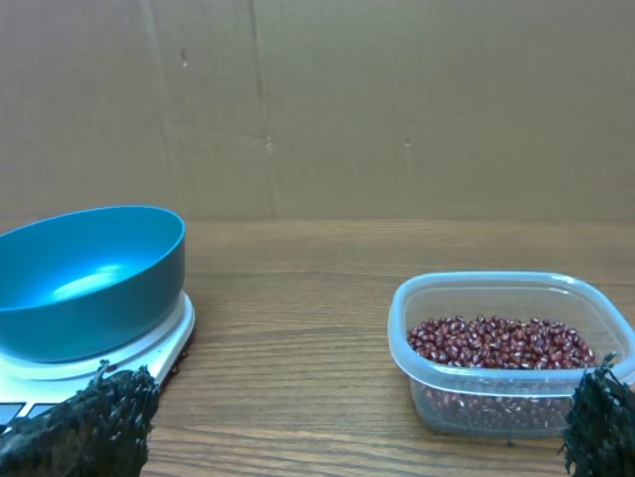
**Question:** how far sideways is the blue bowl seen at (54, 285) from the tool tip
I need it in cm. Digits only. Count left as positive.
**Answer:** 28.7

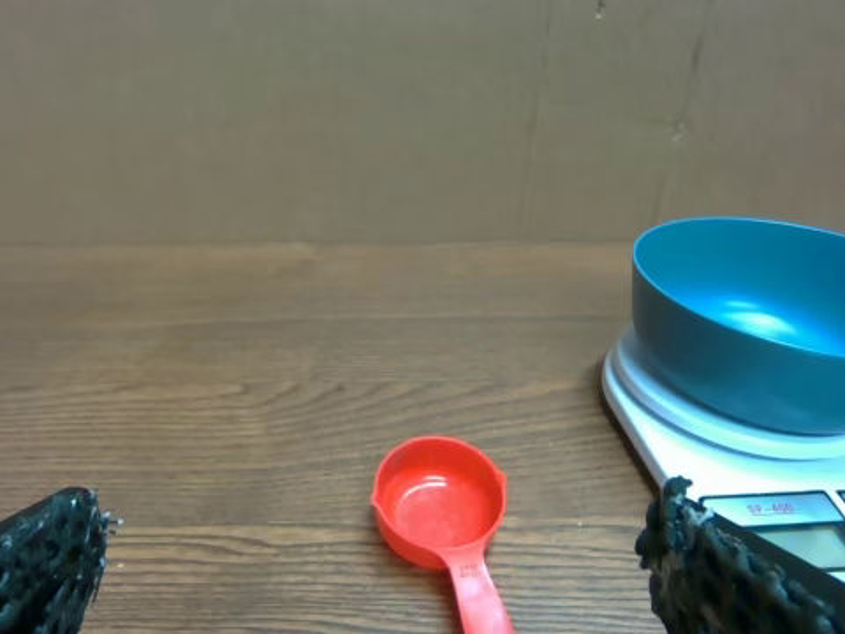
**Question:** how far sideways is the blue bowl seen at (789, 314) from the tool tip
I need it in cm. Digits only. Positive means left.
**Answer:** -27.5

